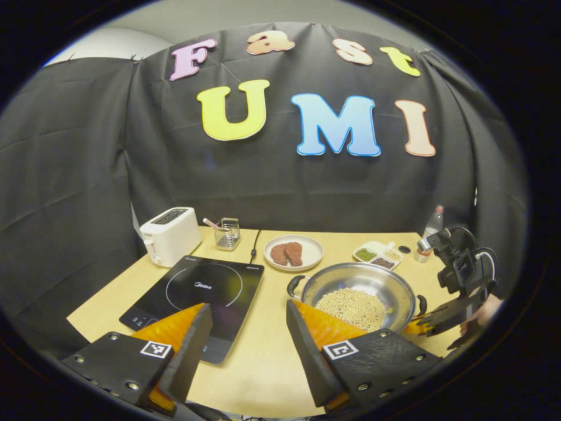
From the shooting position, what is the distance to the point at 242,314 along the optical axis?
1.130 feet

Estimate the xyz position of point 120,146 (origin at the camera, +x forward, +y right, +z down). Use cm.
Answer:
(73.2, -91.9, -45.0)

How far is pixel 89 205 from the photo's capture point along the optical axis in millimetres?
566

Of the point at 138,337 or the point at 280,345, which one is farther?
the point at 280,345

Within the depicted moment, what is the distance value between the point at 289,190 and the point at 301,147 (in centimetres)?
22.7

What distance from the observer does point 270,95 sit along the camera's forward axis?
682 millimetres

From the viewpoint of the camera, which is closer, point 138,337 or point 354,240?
point 138,337

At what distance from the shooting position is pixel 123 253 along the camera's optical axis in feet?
2.482

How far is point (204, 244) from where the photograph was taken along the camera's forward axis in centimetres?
75.9

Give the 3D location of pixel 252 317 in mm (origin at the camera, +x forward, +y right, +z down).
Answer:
(384, -57, 298)

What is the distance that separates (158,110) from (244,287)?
1051mm

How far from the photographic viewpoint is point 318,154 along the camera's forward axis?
2.539ft

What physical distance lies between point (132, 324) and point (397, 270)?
31.66 inches

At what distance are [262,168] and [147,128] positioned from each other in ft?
2.333

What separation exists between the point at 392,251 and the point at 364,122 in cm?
62.9

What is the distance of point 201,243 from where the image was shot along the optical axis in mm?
762

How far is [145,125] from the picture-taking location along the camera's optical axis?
73.9cm

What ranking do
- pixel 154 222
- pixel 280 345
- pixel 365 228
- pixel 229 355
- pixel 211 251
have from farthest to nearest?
1. pixel 365 228
2. pixel 211 251
3. pixel 154 222
4. pixel 280 345
5. pixel 229 355

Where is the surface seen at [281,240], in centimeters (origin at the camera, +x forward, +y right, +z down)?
(75.2, 0.5, 13.9)

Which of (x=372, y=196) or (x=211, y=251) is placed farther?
(x=372, y=196)

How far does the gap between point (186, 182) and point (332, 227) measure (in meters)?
0.772

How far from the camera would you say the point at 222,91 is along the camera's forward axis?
0.679 meters

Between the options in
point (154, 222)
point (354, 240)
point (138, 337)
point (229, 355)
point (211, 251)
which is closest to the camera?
point (138, 337)
